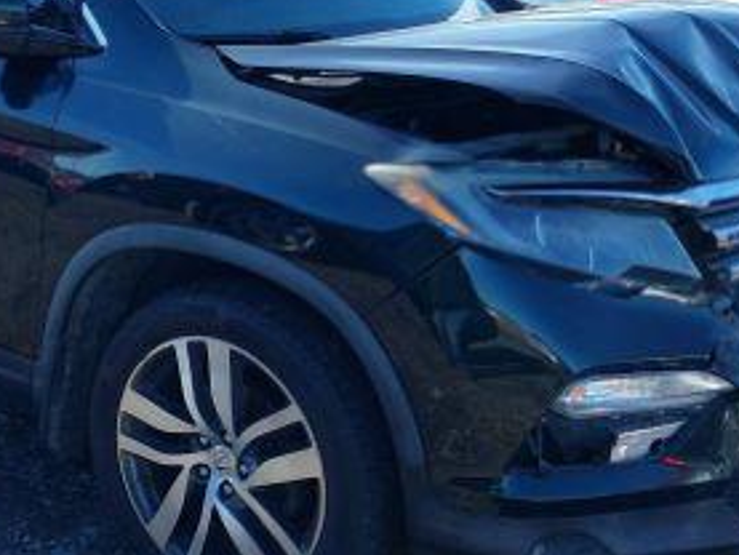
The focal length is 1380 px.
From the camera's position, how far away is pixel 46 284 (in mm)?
3392

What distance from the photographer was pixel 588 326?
9.24 ft

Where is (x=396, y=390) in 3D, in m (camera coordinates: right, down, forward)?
(0.05, 0.24, 2.91)

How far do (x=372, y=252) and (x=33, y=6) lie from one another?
1.15 metres

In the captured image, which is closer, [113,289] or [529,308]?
[529,308]

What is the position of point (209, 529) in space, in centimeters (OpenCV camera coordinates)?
(-39, 61, 332)

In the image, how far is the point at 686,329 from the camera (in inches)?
115

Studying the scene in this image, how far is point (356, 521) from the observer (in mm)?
3014

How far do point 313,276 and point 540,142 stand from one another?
1.80 feet

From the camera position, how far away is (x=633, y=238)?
2.92 m

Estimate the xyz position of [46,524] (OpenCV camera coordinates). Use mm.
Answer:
(-889, 684, 3752)

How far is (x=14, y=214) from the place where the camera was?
11.2ft

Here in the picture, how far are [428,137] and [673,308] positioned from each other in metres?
0.61

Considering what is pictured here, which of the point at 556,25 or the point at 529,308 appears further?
the point at 556,25

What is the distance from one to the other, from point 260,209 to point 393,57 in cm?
45

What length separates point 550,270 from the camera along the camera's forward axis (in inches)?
111

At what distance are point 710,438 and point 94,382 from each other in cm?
144

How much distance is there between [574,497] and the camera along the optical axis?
289cm

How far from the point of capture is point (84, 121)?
3.26 metres

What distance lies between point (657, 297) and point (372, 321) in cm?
58
